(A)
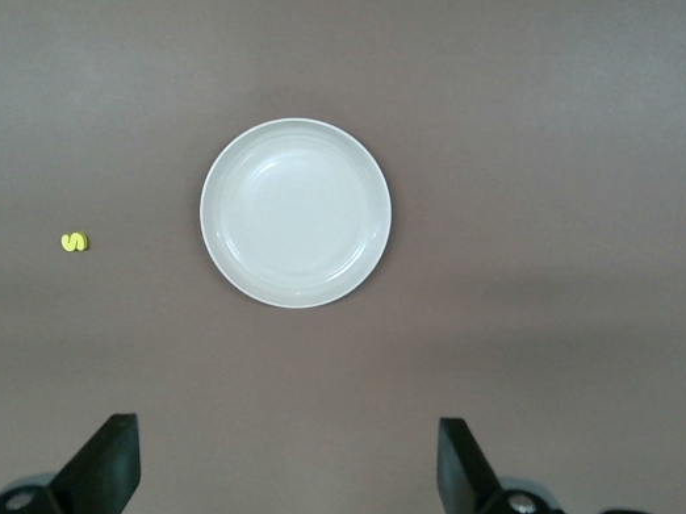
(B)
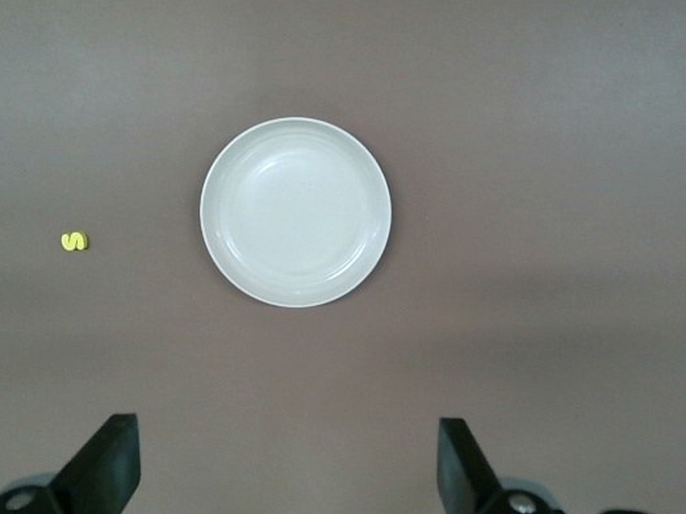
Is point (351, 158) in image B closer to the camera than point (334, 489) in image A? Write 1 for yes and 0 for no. 1
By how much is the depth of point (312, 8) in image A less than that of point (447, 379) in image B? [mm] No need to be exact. 81 mm
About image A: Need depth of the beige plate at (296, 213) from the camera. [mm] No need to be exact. 542 mm
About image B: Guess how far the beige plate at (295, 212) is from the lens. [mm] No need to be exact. 542 mm
